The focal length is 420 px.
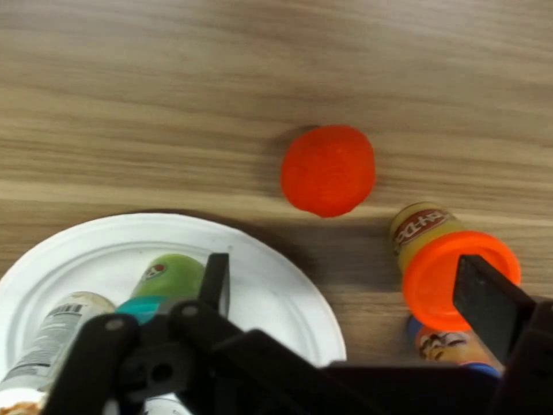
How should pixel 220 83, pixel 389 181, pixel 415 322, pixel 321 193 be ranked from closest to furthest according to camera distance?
pixel 321 193 < pixel 220 83 < pixel 389 181 < pixel 415 322

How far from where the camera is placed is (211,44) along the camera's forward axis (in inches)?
7.94

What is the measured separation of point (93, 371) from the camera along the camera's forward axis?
0.089 metres

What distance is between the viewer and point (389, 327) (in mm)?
273

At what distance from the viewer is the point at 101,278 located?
0.248 meters

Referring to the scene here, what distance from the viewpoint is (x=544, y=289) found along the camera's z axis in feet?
0.872

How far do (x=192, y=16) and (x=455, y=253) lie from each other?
163 mm

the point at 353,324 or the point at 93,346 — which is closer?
the point at 93,346

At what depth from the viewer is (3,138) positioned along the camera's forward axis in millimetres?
214

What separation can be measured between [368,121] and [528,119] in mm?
83

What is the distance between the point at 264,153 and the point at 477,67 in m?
0.113

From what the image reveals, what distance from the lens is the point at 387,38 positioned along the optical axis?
0.205 m

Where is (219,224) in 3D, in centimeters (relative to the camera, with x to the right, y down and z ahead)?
(-3.3, 1.0, 23.9)

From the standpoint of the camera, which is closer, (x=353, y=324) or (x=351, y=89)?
(x=351, y=89)

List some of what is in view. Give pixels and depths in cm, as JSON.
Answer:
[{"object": "orange plushie", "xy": [328, 170], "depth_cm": 18.3}, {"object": "white plate", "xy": [273, 300], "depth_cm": 25.8}, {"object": "yellow tub", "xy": [423, 230], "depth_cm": 21.2}]

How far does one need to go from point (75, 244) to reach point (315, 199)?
0.130 metres

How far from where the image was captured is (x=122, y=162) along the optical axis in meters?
0.222

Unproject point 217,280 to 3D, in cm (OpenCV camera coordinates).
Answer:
(-1.9, 2.3, 13.3)
